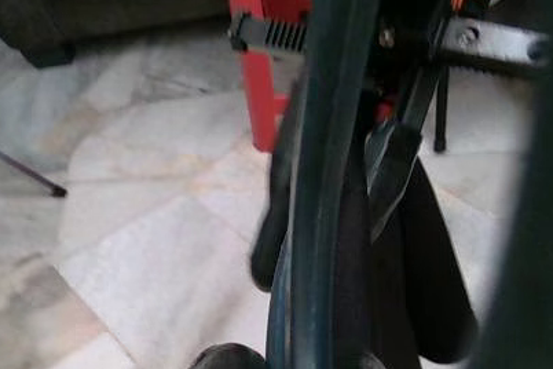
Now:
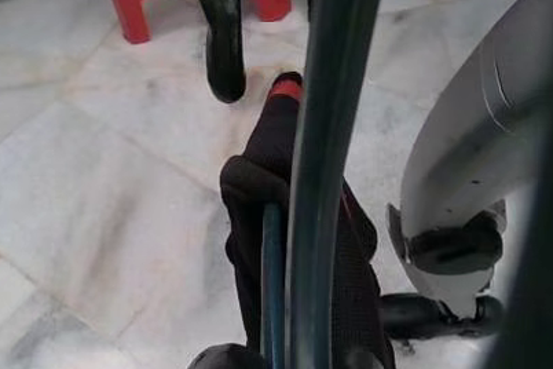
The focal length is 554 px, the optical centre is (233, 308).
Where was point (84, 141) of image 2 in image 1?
[202, 234]
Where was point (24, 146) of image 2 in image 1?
[146, 231]
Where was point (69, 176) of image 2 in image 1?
[182, 265]
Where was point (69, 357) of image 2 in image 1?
out of view
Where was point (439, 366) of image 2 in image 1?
out of view
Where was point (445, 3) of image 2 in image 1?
out of view
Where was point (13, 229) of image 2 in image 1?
[122, 306]
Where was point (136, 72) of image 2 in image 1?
[260, 177]
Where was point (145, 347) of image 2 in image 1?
out of view
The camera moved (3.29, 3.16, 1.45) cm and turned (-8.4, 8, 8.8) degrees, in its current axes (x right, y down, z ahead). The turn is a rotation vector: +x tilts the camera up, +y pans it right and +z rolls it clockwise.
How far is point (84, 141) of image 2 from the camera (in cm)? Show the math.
Same point in image 1: (202, 234)
Lens distortion: small
With the camera's turn undone = (202, 234) rotated by (8.4, -8, -8.8) degrees = (103, 159)
Disparity in x = 103 - 84 = 19 px
Pixels from centre = 103 - 233 = -130 px
Depth = (focal length * move right - pixels from centre * move ahead) / disparity = (554 * 3.29 - (-130) * 1.45) / 19 = (1822.66 - (-188.5)) / 19 = 2011.16 / 19 = 105.9 cm
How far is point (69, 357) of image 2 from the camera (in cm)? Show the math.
Same point in image 1: out of view, so can't triangulate
Depth ~ 92.1 cm
